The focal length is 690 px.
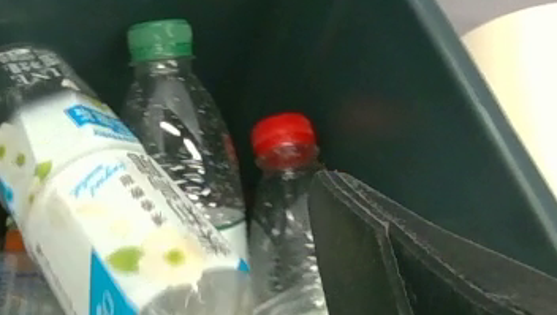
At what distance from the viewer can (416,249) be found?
105mm

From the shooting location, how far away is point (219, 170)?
0.330m

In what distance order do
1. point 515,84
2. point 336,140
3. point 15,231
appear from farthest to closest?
point 515,84
point 336,140
point 15,231

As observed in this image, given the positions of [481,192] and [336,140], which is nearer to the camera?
[481,192]

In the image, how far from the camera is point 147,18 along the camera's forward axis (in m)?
0.337

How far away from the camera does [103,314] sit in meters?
0.222

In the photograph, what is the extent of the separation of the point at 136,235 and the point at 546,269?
0.136 m

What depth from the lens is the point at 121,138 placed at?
27.0 centimetres

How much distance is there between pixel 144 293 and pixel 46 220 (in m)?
0.054

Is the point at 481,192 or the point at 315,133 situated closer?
the point at 481,192

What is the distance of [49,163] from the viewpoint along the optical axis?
0.253 meters

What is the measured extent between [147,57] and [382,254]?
23.7 centimetres

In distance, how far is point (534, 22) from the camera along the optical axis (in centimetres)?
46.6

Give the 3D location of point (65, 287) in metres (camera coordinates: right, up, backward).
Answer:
(-0.074, -0.046, -0.235)

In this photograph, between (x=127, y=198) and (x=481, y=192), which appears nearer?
(x=127, y=198)

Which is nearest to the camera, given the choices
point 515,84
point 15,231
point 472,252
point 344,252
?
point 472,252

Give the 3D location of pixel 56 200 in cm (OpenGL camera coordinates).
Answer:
(-8.1, -1.6, -24.3)

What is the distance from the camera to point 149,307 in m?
0.215

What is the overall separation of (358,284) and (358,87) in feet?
0.689

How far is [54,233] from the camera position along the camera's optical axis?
0.786ft

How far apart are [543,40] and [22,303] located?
13.62 inches

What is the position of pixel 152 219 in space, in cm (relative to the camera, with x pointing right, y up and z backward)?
(-4.3, -2.1, -23.3)

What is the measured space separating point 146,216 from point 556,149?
0.264m
